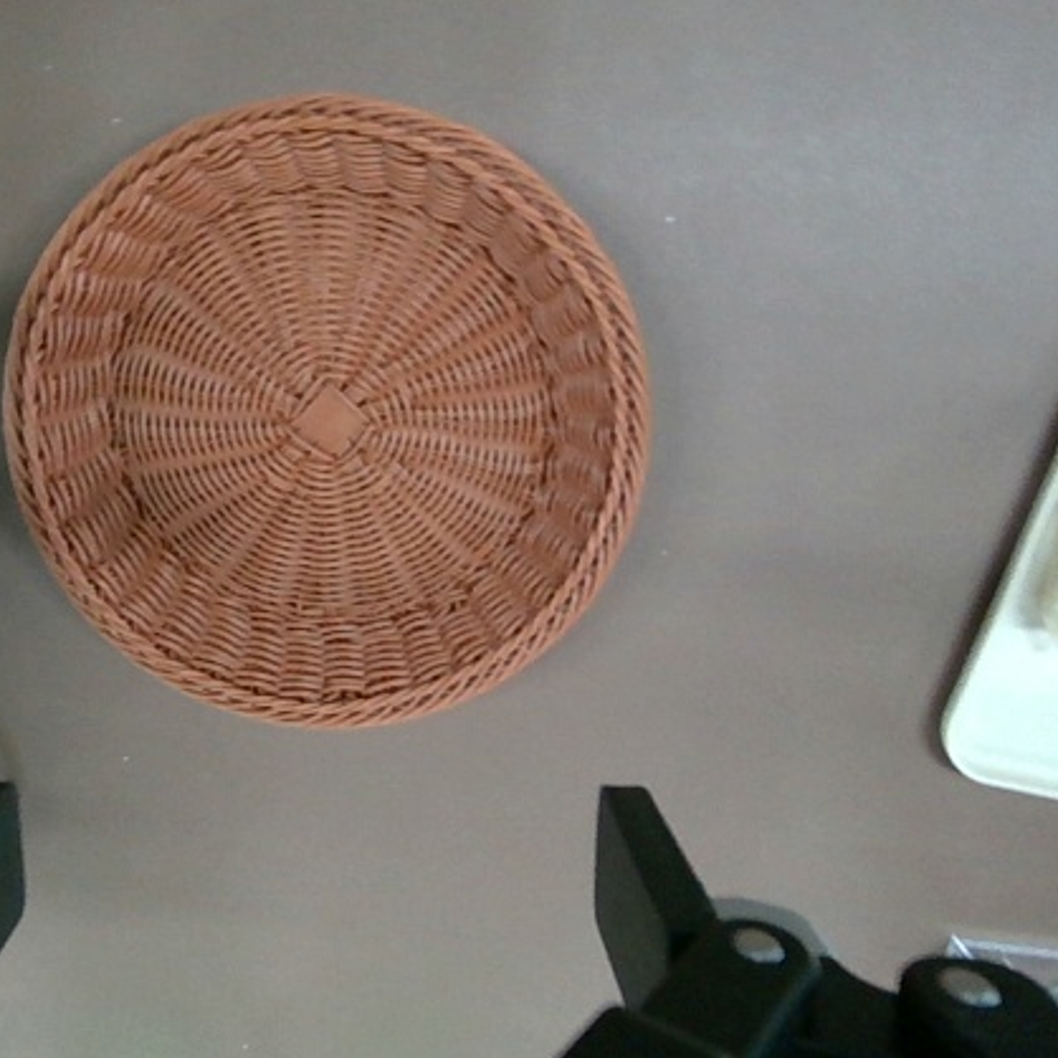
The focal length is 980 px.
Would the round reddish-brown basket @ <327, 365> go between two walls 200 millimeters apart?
no
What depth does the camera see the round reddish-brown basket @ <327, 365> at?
18.9 inches
